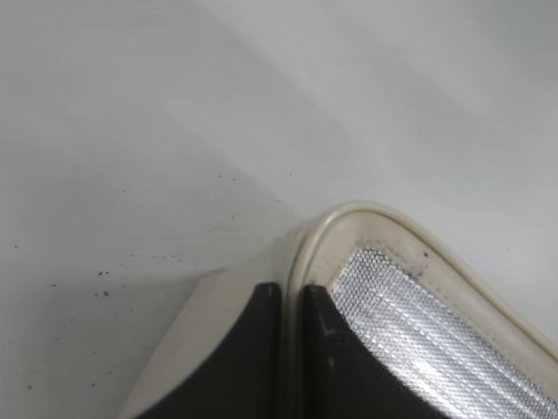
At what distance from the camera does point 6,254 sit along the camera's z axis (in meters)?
0.20

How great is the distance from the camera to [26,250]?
20.0cm

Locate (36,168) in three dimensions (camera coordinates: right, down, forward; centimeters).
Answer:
(-11.7, -1.4, 20.5)

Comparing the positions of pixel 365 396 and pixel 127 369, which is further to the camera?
pixel 127 369

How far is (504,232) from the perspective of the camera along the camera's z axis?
11.86 inches

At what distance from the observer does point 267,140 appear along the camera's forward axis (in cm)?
24.8

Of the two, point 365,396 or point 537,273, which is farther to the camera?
point 537,273

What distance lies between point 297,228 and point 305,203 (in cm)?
1.6

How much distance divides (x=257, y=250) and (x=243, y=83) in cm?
9.6

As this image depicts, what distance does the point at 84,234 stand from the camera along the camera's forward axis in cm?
20.9

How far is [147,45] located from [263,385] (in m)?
0.21

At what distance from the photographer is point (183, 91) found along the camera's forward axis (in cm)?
23.5

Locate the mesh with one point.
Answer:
[418,324]

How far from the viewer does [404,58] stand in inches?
11.41

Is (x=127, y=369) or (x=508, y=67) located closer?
(x=127, y=369)

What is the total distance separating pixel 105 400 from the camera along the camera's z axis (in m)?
0.20

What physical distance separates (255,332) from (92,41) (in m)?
0.19

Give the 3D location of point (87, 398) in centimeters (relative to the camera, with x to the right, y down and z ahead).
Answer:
(-9.0, 9.3, 20.0)
